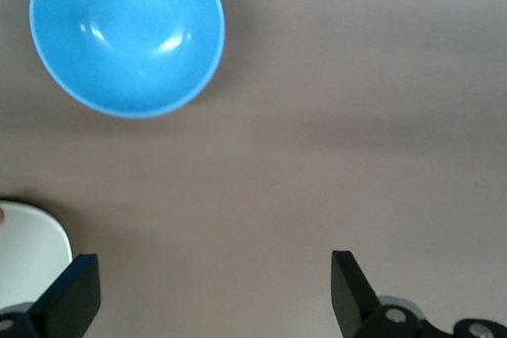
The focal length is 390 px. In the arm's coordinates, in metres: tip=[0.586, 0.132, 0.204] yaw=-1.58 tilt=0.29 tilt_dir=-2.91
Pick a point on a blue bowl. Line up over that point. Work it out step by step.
Blue bowl: at (128, 21)
Going straight down, the gripper lands at: (214, 97)
Error right in the picture ≈ -0.067 m
Error up in the picture ≈ 0.072 m
Picture right, in the arm's axes = (cos(yaw), sin(yaw)) = (cos(-1.58), sin(-1.58)) = (-0.009, -1.000)
Picture up, in the arm's axes = (-sin(yaw), cos(yaw)) = (1.000, -0.009)
Move = error right × picture right + error up × picture up = -0.067 × (-0.009, -1.000) + 0.072 × (1.000, -0.009) = (0.073, 0.066) m
Goal = tip + move = (0.586, 0.132) + (0.073, 0.066) = (0.659, 0.198) m
Distance to move = √(0.073² + 0.066²) = 0.098 m
Lined up already (within 0.02 m)? 0.098 ≥ 0.02, so no
